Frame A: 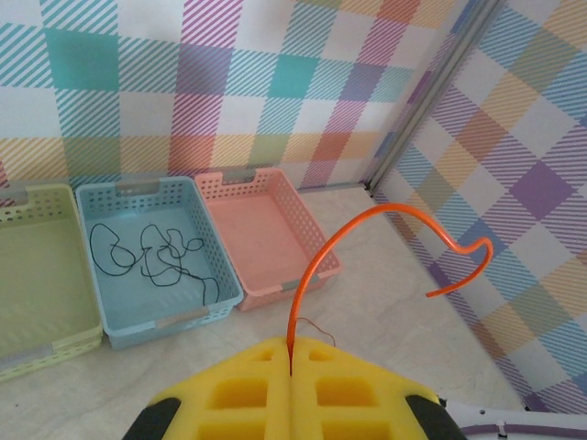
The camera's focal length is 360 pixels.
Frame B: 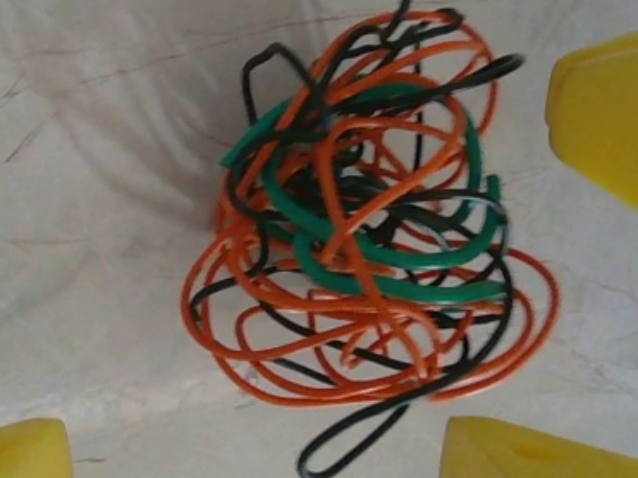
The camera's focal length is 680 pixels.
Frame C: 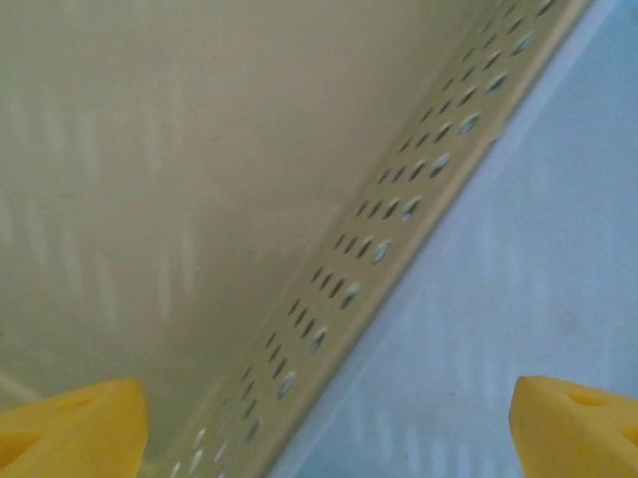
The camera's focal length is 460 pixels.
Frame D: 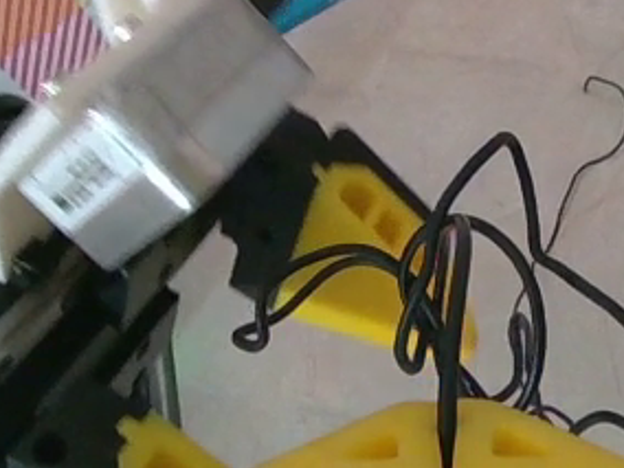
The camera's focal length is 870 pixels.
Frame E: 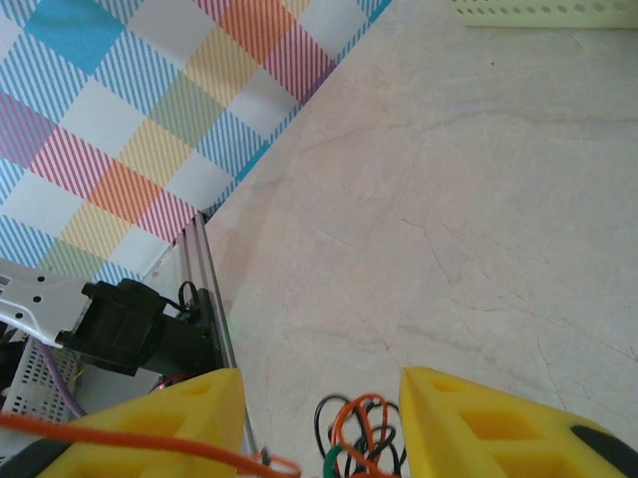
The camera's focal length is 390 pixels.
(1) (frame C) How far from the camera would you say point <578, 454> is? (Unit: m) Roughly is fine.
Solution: approx. 0.07 m
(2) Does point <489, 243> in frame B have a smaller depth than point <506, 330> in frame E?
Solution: yes
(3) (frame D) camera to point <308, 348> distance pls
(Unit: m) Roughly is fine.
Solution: approx. 0.49 m
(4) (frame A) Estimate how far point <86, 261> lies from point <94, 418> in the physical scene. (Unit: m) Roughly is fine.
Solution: approx. 0.22 m
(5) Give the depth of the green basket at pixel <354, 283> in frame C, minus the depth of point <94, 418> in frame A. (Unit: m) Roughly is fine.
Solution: -0.35 m
